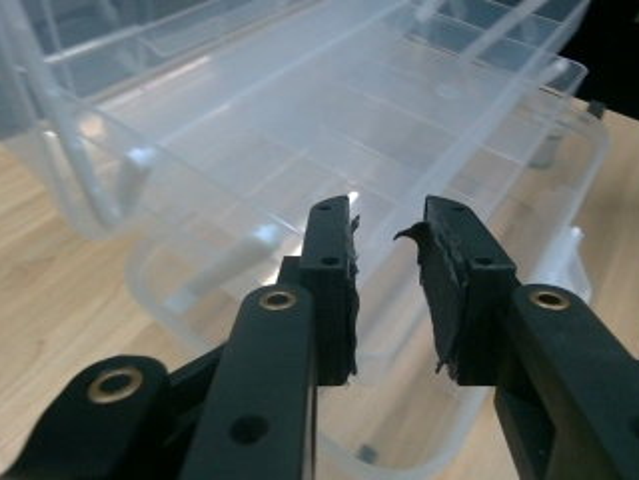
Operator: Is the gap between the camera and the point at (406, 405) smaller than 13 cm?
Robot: No
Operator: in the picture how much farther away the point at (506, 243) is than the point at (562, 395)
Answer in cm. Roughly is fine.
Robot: 32 cm
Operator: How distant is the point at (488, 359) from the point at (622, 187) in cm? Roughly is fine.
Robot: 45 cm
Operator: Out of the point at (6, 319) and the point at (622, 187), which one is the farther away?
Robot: The point at (622, 187)
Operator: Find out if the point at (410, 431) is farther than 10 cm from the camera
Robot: Yes
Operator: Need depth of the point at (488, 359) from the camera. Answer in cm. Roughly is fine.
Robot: 8 cm
